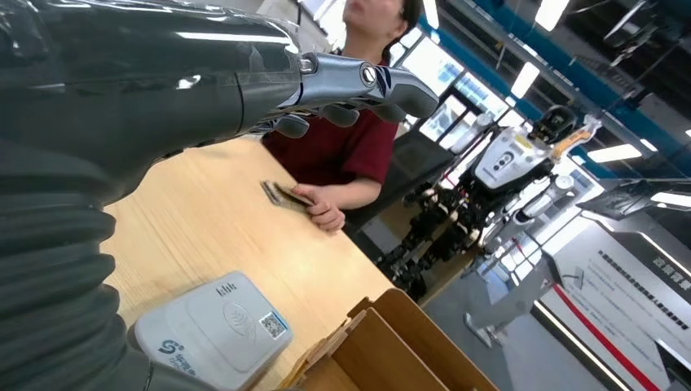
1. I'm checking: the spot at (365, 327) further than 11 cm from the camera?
yes
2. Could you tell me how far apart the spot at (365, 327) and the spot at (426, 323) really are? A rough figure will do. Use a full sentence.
The distance from the spot at (365, 327) to the spot at (426, 323) is 5 cm.
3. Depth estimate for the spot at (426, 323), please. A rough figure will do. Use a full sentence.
Measured from the camera, the spot at (426, 323) is 27 cm away.
